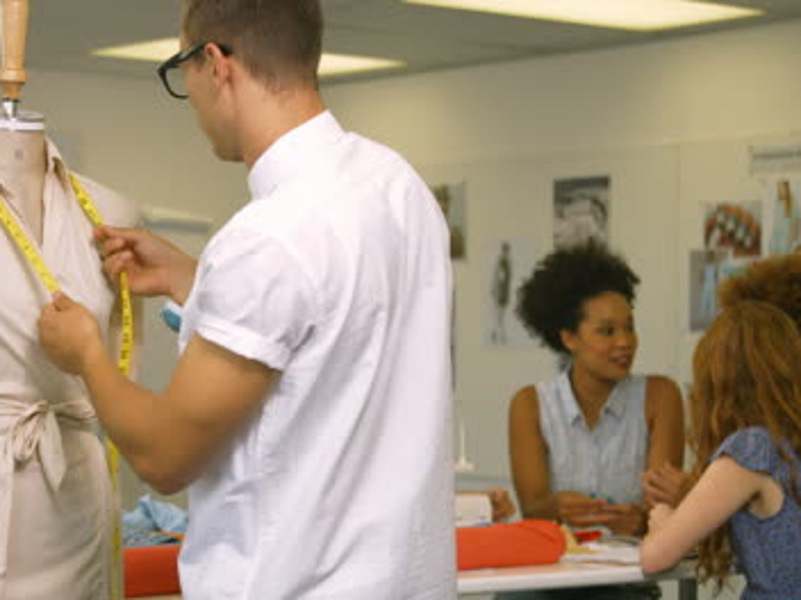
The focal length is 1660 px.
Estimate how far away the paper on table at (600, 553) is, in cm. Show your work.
Endpoints: (563, 555), (639, 558)
Physical span ≈ 16.5 cm
Span in the image = √((639 - 563)² + (558 - 555)²) = 76 px
Distance from the camera = focal length × physical span / span in the image = 1660 × 16.5 / 76 = 360.4 cm
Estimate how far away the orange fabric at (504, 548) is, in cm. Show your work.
Endpoints: (456, 549), (567, 540)
Physical span ≈ 23.1 cm
Span in the image = √((567 - 456)² + (549 - 540)²) = 111 px
Distance from the camera = focal length × physical span / span in the image = 1660 × 23.1 / 111 = 345.5 cm
